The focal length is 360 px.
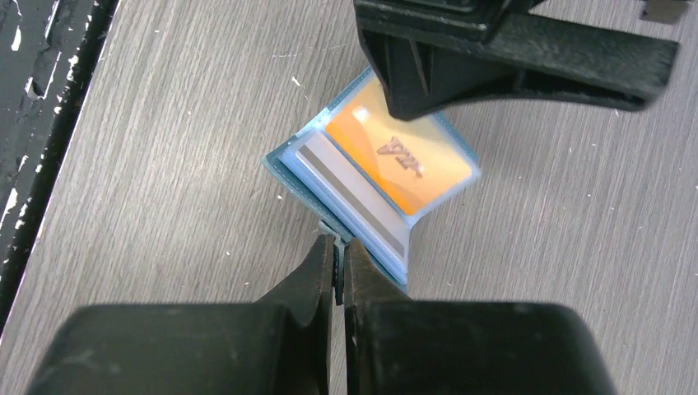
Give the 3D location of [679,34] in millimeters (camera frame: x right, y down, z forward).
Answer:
(302, -151, 319)

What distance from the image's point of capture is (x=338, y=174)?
19.9 cm

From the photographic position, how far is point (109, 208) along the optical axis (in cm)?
21.5

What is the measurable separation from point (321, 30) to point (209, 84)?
84 millimetres

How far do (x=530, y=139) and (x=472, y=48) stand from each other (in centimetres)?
20.2

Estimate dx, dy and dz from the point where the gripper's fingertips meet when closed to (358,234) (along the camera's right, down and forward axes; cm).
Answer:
(1.0, -0.2, 3.3)

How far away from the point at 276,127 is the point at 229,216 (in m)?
0.07

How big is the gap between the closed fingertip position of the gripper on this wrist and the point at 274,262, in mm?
102

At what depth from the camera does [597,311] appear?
0.994ft

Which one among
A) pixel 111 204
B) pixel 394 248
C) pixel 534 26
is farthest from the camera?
pixel 111 204

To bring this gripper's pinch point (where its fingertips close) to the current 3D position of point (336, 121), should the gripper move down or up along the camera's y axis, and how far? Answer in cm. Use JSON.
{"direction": "up", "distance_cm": 6.8}

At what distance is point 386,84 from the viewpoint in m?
0.17

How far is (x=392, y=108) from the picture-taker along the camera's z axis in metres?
0.19

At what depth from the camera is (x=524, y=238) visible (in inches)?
11.20

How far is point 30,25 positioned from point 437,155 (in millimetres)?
256

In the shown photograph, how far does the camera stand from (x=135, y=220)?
218 millimetres

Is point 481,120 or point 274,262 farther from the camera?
point 481,120

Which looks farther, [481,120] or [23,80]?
[481,120]

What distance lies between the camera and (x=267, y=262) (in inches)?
9.36

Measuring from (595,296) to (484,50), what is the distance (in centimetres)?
28.7

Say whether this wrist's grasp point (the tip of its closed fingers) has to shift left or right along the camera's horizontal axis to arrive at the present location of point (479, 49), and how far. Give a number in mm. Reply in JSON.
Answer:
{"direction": "right", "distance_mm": 46}

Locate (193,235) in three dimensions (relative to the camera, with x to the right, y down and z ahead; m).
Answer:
(-0.097, 0.022, 0.227)

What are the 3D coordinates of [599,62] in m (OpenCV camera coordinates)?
(0.074, -0.040, 0.102)

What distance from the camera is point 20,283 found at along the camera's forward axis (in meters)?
0.20

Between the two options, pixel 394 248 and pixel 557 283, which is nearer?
pixel 394 248

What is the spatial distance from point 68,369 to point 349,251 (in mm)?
97

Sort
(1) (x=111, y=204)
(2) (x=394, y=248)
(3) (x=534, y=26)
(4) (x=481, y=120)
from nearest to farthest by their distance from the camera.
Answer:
(3) (x=534, y=26), (2) (x=394, y=248), (1) (x=111, y=204), (4) (x=481, y=120)
